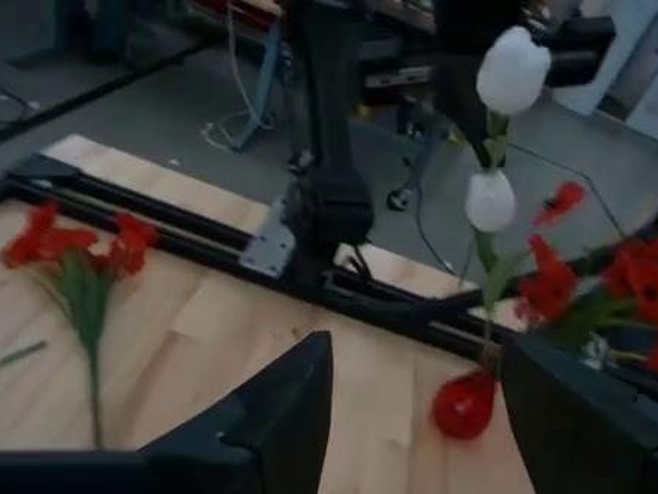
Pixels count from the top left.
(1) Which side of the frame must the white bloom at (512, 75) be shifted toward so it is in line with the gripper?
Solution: Left
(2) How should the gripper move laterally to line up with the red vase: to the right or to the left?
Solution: Right
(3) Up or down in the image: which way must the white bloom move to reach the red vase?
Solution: Down
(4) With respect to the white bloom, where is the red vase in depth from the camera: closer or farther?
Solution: Farther
